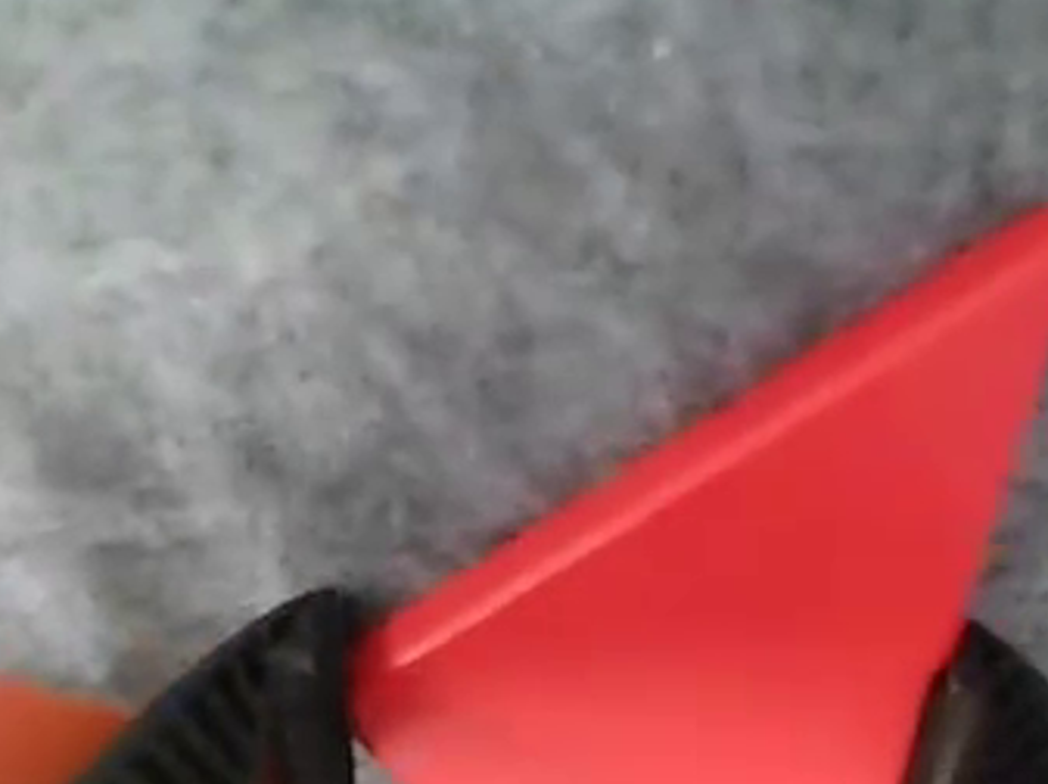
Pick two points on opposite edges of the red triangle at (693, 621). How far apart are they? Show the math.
Real size ≈ 3.6 cm
Edge pixels: (491, 556), (920, 694)
Size in pixels = sqrt((920 - 491)^2 + (694 - 556)^2) = 451 px
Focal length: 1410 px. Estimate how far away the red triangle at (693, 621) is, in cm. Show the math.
Distance from the camera = focal length * real size / size in pixels = 1410 * 3.6 / 451 = 11.3 cm
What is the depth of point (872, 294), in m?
0.107
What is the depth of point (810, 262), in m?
0.106
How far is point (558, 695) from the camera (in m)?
0.116
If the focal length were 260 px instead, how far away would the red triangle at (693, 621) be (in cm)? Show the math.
Distance from the camera = focal length * real size / size in pixels = 260 * 3.6 / 451 = 2.1 cm
